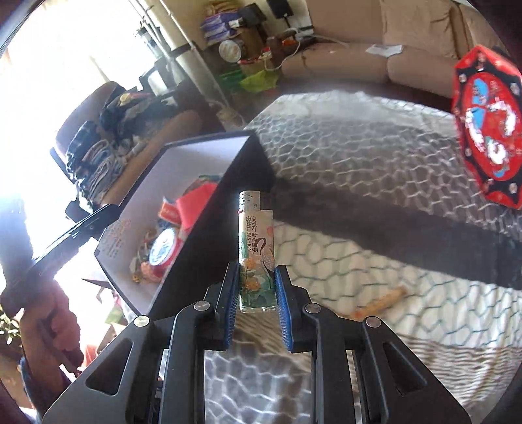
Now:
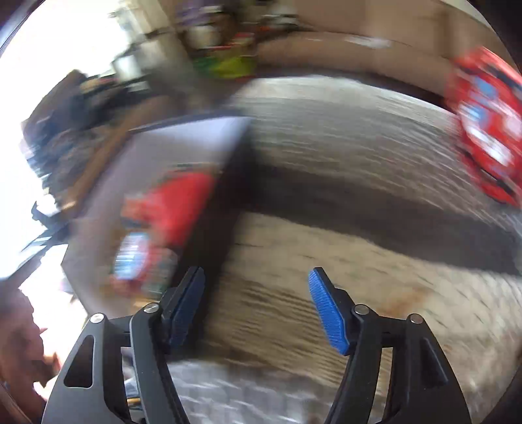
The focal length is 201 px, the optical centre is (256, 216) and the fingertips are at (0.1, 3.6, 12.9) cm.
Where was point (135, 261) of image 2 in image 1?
[164, 253]
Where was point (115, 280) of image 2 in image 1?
[147, 269]
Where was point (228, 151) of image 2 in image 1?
[238, 166]
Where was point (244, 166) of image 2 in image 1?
[253, 178]
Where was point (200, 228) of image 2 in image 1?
[208, 231]
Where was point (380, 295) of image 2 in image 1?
[364, 295]
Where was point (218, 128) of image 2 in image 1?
[231, 146]
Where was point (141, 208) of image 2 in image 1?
[170, 212]
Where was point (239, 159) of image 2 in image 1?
[248, 172]
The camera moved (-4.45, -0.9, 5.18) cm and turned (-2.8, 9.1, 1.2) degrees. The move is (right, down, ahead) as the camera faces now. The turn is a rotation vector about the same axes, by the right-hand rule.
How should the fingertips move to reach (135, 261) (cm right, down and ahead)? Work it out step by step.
Same point in image 1: (164, 253)
Lens distortion: too large to triangulate
Depth ≈ 23.4 cm
Right of the camera ≈ -16.6 cm
Down from the camera ≈ 6.2 cm
Offset = (right, down, depth) − fingertips = (-16.6, 6.2, 23.4) − (0.1, 3.6, 12.9) = (-16.7, 2.6, 10.5) cm
If I closed now, would that point be between the fingertips? no
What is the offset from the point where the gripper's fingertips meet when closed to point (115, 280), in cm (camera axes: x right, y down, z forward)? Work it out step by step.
Same point in image 1: (147, 269)
Lens distortion: too large to triangulate
Depth ≈ 25.2 cm
Right of the camera ≈ -22.6 cm
Down from the camera ≈ 10.4 cm
Offset = (right, down, depth) − fingertips = (-22.6, 10.4, 25.2) − (0.1, 3.6, 12.9) = (-22.7, 6.8, 12.3) cm
If I closed now, would that point be between the fingertips? no
